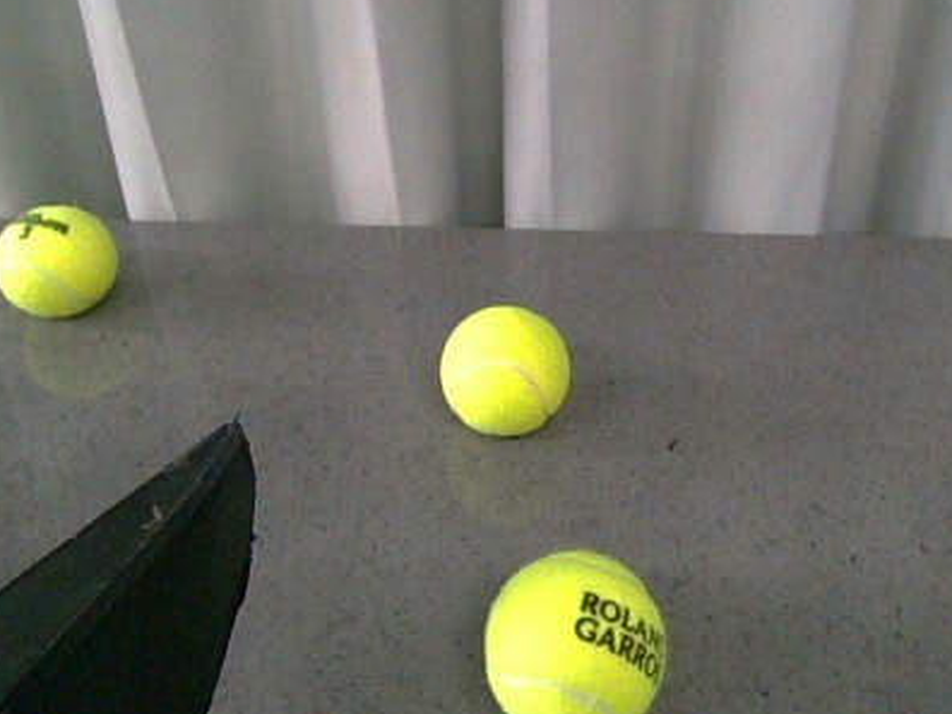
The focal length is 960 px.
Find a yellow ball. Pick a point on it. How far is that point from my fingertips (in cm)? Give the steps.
Where the fingertips would meet: pixel (634, 457), depth ~ 10.0 cm
Yellow ball: pixel (575, 652), depth ~ 32.8 cm
Forward = object depth - fingertip depth = 32.8 - 10.0 = 22.8 cm
Right of the fingertips ~ -0.2 cm
Down from the fingertips ~ 11.8 cm
Distance = sqrt(forward**2 + right**2 + down**2) = sqrt(22.8**2 + (-0.2)**2 + 11.8**2) = 25.7 cm
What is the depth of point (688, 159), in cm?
72.6
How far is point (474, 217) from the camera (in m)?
0.75
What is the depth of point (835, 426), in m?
0.52
